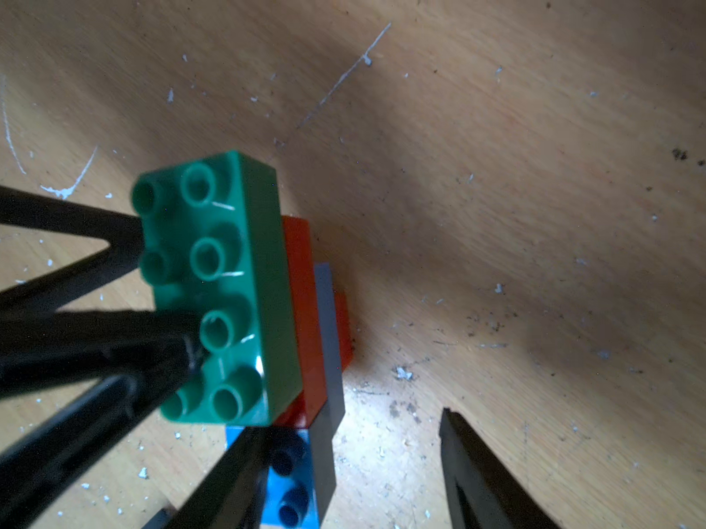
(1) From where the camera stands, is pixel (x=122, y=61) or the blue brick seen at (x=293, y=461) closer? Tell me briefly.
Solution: the blue brick seen at (x=293, y=461)
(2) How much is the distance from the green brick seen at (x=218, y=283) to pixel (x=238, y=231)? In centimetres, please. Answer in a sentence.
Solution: I'd say 1.3 centimeters.
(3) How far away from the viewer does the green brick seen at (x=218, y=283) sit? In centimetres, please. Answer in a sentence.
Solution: I'd estimate 7.1 centimeters.
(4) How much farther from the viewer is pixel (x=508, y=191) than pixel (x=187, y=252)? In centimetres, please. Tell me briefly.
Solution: Close to 5.4 centimeters.
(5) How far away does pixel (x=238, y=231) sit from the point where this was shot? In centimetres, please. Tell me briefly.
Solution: Around 6.9 centimeters.
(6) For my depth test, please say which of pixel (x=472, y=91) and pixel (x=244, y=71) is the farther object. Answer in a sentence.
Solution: It's pixel (x=244, y=71).
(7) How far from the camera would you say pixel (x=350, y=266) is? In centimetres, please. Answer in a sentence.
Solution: It's about 14.4 centimeters away.
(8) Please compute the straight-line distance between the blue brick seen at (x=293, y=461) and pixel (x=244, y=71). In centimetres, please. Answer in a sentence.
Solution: It comes to 16.5 centimeters.
